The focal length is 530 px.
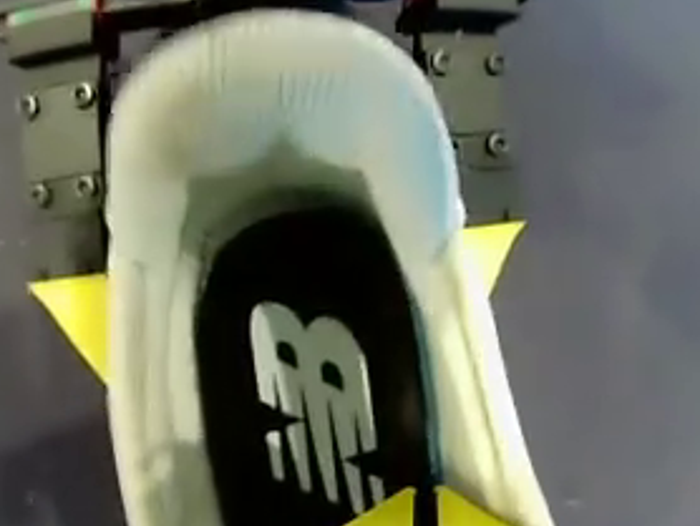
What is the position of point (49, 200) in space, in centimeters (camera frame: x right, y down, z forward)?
(-6.7, -1.4, 10.4)

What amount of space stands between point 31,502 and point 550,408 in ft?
0.611

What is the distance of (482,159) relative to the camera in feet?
0.391

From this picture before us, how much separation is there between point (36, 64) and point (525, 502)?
138 millimetres

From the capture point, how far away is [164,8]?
10.8 centimetres

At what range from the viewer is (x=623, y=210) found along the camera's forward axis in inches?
7.68

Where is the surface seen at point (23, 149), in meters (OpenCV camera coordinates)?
(-0.075, -0.026, 0.103)

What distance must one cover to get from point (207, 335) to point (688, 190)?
208 millimetres

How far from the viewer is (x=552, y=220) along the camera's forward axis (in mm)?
189

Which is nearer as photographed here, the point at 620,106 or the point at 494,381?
the point at 494,381

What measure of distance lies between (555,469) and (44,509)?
182 mm

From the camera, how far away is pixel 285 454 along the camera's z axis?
127mm

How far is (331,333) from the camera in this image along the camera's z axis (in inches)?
5.10

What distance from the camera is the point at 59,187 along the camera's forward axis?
0.105 meters

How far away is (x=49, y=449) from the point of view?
0.148 m

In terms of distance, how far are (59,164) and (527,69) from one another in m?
0.174

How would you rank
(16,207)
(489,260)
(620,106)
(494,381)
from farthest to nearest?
1. (620,106)
2. (16,207)
3. (489,260)
4. (494,381)

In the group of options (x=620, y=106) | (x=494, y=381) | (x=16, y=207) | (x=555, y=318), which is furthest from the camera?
(x=620, y=106)

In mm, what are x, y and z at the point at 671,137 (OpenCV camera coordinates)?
(144, -60, 207)

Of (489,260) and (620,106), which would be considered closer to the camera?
(489,260)

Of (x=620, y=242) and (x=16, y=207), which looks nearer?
(x=16, y=207)

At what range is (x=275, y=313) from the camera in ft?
0.425

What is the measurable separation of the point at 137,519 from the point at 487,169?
10.4 cm
